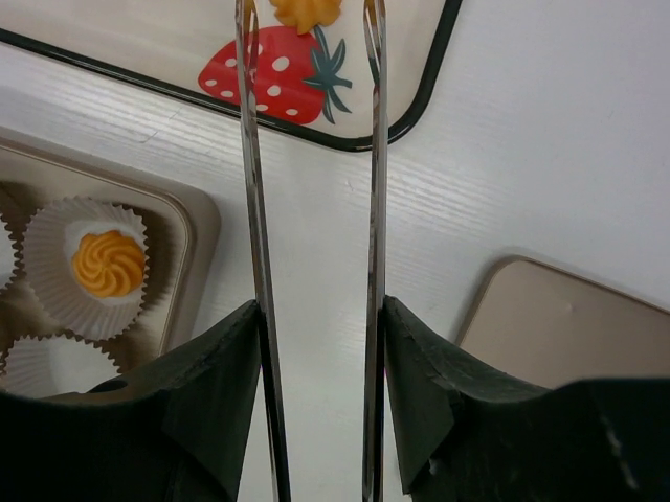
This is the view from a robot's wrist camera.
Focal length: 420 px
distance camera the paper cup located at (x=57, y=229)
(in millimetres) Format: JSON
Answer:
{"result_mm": 237}
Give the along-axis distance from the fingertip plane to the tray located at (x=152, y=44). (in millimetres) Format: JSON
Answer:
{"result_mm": 159}
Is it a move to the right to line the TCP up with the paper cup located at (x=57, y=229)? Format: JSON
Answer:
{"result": false}
